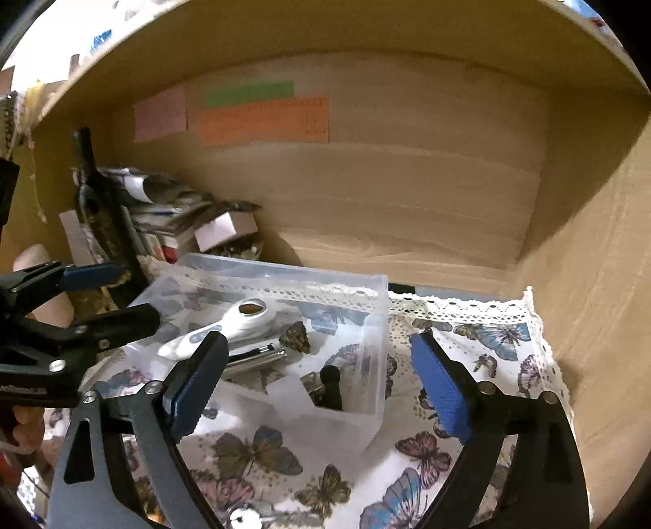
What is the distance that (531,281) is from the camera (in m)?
0.263

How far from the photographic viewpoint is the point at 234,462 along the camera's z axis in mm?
156

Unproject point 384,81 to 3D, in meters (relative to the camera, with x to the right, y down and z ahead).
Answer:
(0.082, -0.237, 0.242)

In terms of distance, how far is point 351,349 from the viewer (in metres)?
0.269

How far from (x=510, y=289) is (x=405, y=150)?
278 mm

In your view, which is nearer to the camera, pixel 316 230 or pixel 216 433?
pixel 216 433

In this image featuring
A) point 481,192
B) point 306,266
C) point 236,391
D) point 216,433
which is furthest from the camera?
point 306,266

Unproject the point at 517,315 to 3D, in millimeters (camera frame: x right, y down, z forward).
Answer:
(276, 63, 264)

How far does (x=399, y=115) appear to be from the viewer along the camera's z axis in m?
0.264

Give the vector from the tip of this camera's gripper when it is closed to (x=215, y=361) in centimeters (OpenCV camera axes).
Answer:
(-4.4, 0.2, -3.5)

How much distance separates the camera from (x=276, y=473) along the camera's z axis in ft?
0.500

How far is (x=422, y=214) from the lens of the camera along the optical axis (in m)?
0.328

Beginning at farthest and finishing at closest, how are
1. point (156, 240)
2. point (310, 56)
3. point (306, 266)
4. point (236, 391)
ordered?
point (306, 266) > point (156, 240) > point (310, 56) > point (236, 391)

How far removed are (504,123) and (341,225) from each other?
288 millimetres

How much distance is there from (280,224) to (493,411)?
0.373m

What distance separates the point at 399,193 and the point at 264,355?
26.7 centimetres

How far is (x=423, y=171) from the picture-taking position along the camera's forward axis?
0.296 m

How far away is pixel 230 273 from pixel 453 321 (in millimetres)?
303

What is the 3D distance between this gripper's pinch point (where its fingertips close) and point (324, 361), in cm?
14.0

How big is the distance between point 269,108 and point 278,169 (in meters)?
0.093

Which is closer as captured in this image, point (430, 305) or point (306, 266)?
point (430, 305)

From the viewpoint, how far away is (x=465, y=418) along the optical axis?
0.059m

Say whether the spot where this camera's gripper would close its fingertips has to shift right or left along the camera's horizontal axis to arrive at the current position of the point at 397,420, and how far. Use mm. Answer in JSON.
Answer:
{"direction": "right", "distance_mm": 70}

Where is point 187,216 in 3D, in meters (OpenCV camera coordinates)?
(-0.190, -0.077, 0.322)

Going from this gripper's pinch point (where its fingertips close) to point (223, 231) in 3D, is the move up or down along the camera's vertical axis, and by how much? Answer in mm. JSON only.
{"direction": "up", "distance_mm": 90}

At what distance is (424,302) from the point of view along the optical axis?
0.317 metres

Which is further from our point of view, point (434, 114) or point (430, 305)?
point (430, 305)
